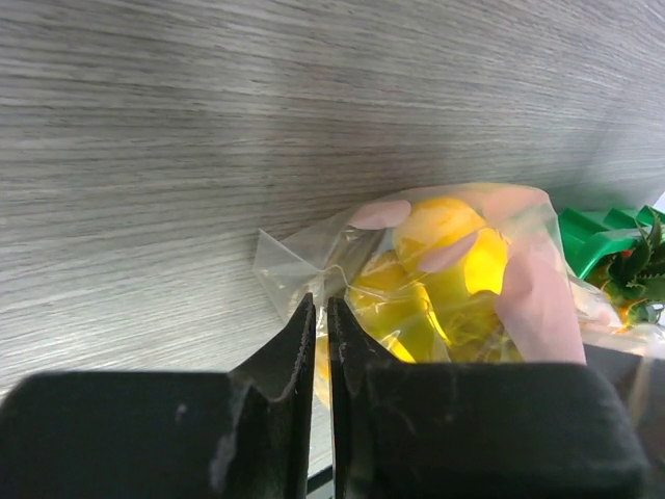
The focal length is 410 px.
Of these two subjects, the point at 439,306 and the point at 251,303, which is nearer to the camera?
the point at 439,306

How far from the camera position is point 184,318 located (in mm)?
164

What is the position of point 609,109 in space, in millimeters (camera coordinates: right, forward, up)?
(200, 292, 103)

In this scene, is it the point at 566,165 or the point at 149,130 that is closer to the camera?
the point at 149,130

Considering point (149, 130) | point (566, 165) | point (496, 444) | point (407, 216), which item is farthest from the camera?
point (566, 165)

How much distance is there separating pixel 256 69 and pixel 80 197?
0.063 meters

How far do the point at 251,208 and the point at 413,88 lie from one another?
82 millimetres

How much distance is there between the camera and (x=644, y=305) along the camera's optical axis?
0.976ft

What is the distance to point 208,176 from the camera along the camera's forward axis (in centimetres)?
13.4

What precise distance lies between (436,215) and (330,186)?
0.045 m

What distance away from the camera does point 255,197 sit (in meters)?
0.150

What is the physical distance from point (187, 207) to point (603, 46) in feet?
0.828

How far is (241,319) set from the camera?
186 millimetres

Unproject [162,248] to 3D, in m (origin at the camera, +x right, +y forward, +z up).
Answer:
(-0.059, 0.140, 0.001)

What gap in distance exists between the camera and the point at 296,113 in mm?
141

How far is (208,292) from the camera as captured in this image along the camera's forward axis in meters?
0.164

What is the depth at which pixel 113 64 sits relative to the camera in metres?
0.101

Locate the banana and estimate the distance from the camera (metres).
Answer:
(442, 260), 0.154 metres

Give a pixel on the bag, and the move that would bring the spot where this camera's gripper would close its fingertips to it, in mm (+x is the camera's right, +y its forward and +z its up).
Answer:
(301,255), offset (-10, 24, 17)
